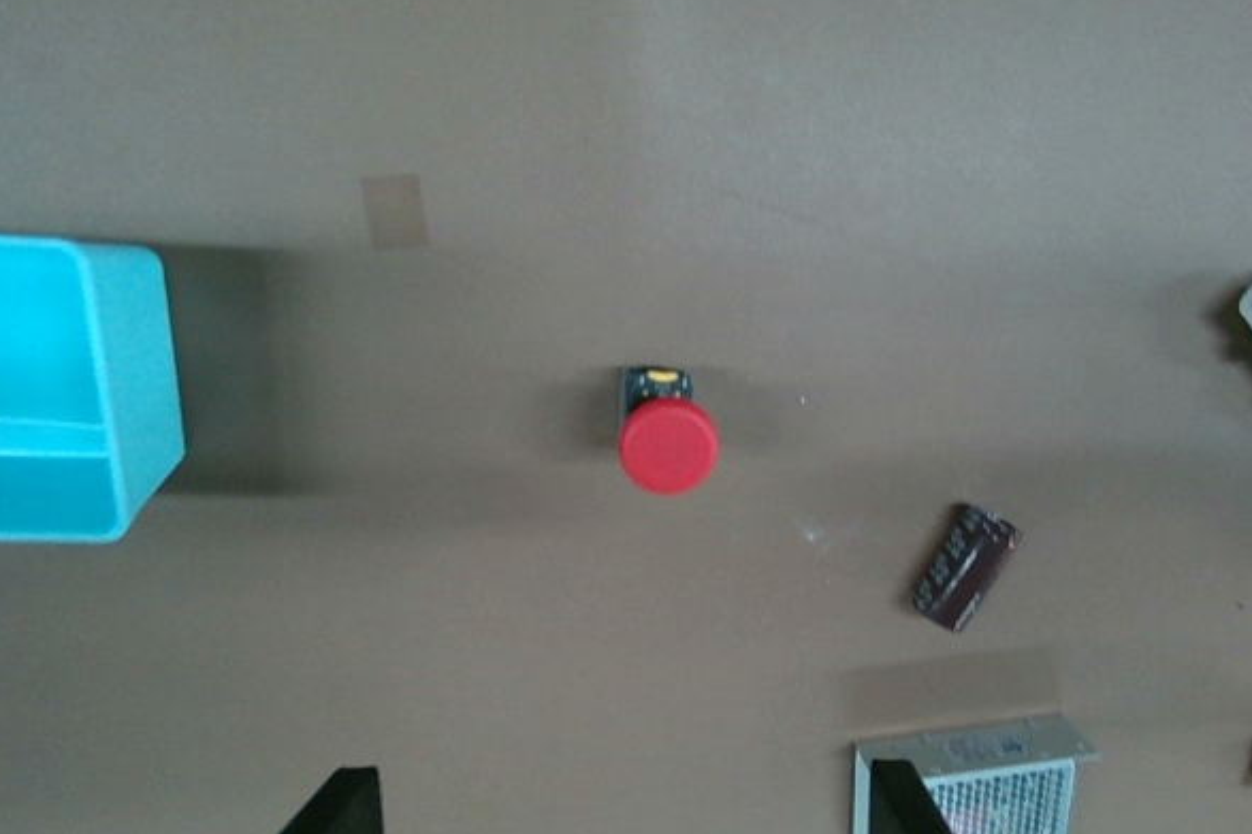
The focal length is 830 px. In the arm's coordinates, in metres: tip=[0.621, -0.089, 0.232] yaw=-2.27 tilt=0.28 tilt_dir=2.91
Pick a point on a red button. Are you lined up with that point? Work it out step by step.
Red button: at (668, 440)
Spot straight below the gripper: (593, 435)
Error right in the picture ≈ 0.027 m
Error up in the picture ≈ 0.019 m
Picture right, in the arm's axes = (cos(yaw), sin(yaw)) = (cos(-2.27), sin(-2.27)) = (-0.644, -0.765)
Picture up, in the arm's axes = (-sin(yaw), cos(yaw)) = (0.765, -0.644)
Move = error right × picture right + error up × picture up = 0.027 × (-0.644, -0.765) + 0.019 × (0.765, -0.644) = (-0.003, -0.033) m
Target = tip + move = (0.621, -0.089) + (-0.003, -0.033) = (0.618, -0.122) m
Distance to move = √((-0.003)² + (-0.033)²) = 0.033 m
Lined up (within 0.02 m)? 0.033 ≥ 0.02, so no
